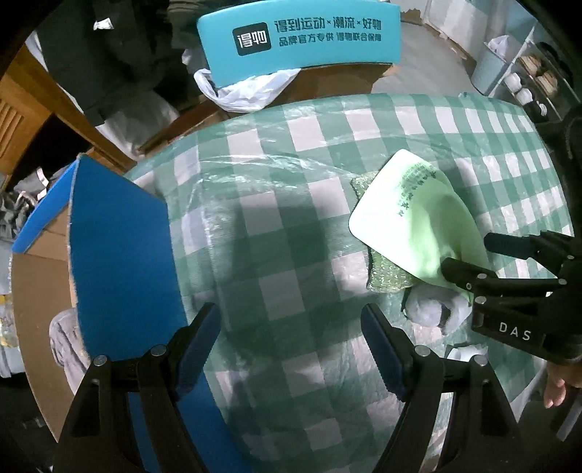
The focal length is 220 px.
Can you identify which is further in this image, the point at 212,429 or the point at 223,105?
the point at 223,105

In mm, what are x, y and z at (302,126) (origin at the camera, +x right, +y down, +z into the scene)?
(13, -115, 195)

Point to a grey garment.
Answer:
(61, 342)

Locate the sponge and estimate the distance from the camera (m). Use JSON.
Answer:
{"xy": [385, 276], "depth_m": 0.177}

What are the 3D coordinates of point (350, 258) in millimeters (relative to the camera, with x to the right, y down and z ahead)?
(51, 11, 182)

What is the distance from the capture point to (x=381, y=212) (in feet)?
0.583

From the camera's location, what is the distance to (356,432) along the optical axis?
145 mm

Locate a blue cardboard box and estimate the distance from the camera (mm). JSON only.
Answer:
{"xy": [120, 250], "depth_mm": 115}

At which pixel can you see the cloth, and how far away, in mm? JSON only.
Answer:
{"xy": [418, 215], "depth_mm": 161}

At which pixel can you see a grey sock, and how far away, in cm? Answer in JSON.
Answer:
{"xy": [429, 309], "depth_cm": 14.4}

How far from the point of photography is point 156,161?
19.8 centimetres

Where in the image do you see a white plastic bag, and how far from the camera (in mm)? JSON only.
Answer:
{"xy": [247, 91], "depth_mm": 288}

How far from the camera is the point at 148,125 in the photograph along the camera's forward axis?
48.6 cm

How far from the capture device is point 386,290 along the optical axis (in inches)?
6.95

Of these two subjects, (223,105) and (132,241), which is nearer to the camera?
(132,241)

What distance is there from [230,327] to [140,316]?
0.233ft

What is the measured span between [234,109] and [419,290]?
365mm

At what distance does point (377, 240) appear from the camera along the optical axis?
0.175 meters

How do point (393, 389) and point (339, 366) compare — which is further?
point (339, 366)

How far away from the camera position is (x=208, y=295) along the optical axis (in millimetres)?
170

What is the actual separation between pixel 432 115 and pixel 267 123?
19.3 centimetres

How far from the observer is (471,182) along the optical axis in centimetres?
18.9

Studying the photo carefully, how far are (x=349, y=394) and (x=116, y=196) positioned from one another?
243 mm
